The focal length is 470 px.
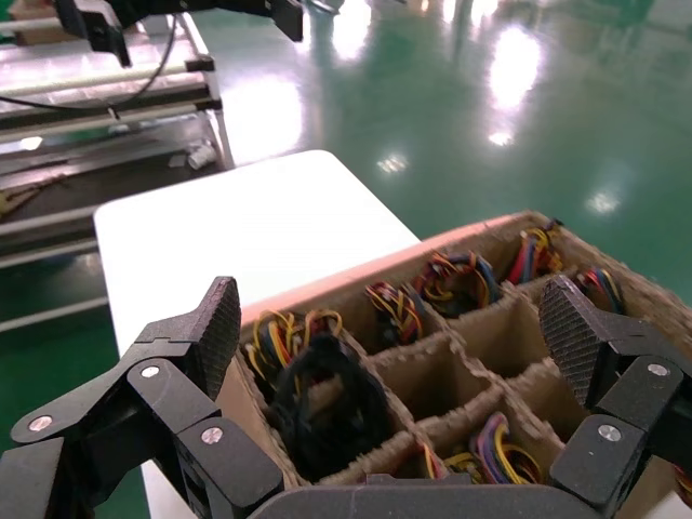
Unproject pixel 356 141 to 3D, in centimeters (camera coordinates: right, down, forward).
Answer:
(5.9, -67.3, 269.3)

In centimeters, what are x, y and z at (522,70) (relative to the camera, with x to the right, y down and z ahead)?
(128.7, -137.4, 340.2)

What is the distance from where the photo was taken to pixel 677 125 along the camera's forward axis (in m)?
2.736

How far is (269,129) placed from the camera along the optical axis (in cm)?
281.6

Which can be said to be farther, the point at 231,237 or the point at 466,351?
the point at 231,237

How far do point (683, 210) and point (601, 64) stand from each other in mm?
1812

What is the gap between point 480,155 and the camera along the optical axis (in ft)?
8.390

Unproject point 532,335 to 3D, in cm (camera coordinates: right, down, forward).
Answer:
(19.2, 7.9, 48.0)

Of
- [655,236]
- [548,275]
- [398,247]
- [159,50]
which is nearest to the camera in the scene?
[548,275]

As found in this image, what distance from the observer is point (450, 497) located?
0.212 ft

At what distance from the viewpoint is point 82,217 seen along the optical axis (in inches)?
65.85

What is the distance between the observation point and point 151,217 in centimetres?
106.0

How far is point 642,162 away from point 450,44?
199.3cm

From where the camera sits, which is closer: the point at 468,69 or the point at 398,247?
the point at 398,247

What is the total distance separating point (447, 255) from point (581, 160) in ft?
7.755

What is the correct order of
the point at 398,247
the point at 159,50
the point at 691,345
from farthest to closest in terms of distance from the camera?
the point at 159,50
the point at 398,247
the point at 691,345

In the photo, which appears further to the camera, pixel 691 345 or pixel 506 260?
pixel 506 260

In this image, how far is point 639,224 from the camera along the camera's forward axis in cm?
209.2

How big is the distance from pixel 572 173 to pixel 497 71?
1.344 meters

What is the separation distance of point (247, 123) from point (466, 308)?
261.6 centimetres

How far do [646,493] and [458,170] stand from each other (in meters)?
2.194

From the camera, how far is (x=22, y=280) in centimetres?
199.1

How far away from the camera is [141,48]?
5.426ft
